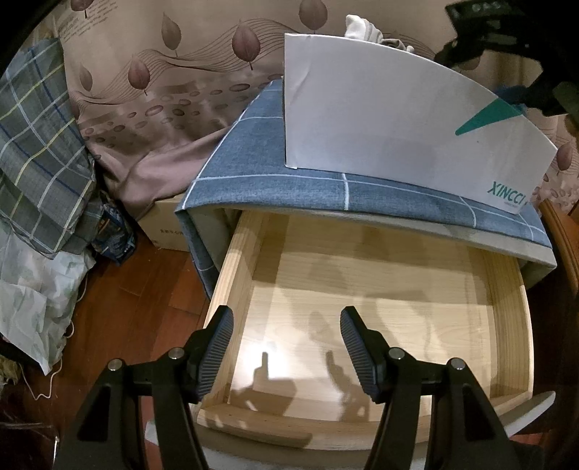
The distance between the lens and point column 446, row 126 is 0.117 meters.
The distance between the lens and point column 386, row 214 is 0.154 meters.
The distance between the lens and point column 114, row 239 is 0.587 meters.
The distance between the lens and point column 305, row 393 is 0.202 meters.
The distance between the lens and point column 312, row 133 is 0.152 meters.
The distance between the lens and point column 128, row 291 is 0.596 meters.
